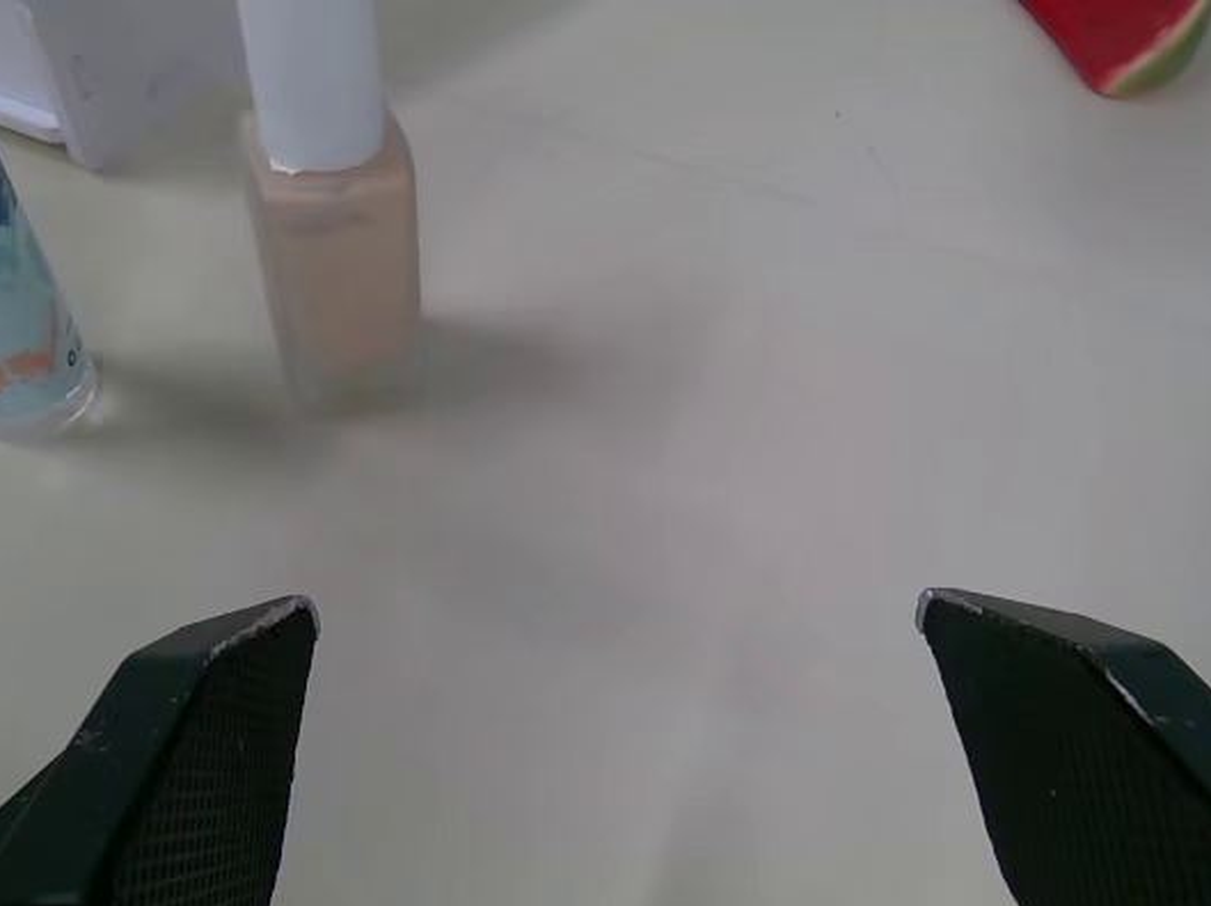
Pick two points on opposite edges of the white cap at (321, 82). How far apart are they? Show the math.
Physical size ≈ 2.5 cm
Endpoints: (252, 89), (378, 78)
Apparent size = √((378 − 252)² + (89 − 78)²) = 126 px
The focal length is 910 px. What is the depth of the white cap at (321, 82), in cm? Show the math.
Depth = focal length × physical size / apparent size = 910 × 2.5 / 126 = 18.1 cm
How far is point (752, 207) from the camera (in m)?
0.303
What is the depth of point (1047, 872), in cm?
7.8
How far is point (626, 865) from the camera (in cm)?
17.3
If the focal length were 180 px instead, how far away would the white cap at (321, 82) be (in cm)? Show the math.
Depth = focal length × physical size / apparent size = 180 × 2.5 / 126 = 3.6 cm
